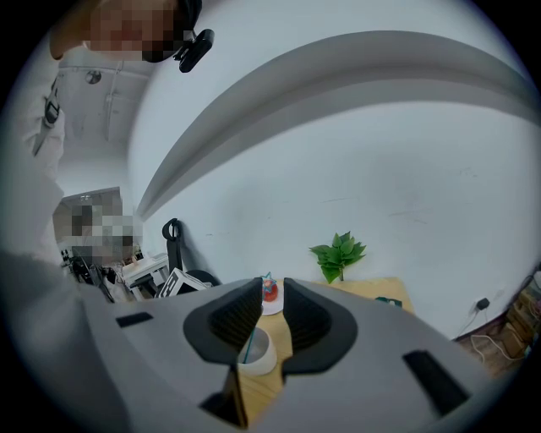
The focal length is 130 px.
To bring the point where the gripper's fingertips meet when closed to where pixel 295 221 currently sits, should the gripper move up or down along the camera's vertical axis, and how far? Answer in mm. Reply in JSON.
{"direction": "up", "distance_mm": 28}

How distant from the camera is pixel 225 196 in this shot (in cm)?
61.9

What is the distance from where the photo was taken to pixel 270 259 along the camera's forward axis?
1.868ft

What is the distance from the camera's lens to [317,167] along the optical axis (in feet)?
1.320

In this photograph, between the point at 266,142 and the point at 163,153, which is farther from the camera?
the point at 163,153

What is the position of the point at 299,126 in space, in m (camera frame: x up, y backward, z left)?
(0.317, -0.396, -0.096)

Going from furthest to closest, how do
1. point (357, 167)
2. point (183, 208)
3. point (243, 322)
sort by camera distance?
point (183, 208)
point (357, 167)
point (243, 322)

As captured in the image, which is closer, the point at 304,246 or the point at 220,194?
the point at 304,246

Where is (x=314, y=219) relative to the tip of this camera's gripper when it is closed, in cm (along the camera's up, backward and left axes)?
(3.9, -33.6, -15.8)

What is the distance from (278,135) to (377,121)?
34.6cm

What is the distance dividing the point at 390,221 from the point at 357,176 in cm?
18.5

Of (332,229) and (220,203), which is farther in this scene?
(220,203)

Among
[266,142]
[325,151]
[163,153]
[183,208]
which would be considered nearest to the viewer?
[325,151]

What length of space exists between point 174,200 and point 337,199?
1164 mm

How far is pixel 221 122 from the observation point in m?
0.473

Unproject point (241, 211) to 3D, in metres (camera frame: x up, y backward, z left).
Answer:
(0.017, -0.590, 0.147)

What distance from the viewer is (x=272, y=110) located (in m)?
0.421

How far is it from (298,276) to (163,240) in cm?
167.1

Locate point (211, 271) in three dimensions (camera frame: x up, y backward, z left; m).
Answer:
(-0.418, -0.849, 0.449)

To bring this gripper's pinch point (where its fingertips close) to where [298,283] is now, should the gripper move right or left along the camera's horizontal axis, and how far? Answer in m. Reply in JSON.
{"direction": "right", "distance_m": 0.028}

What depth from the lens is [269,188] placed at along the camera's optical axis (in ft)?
1.641

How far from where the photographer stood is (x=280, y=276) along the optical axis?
0.564 meters

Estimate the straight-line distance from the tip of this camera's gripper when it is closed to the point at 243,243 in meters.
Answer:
0.545

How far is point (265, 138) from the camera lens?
463 mm

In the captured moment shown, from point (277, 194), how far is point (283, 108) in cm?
33.6

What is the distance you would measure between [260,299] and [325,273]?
350 millimetres

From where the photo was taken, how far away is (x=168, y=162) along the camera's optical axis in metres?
0.636
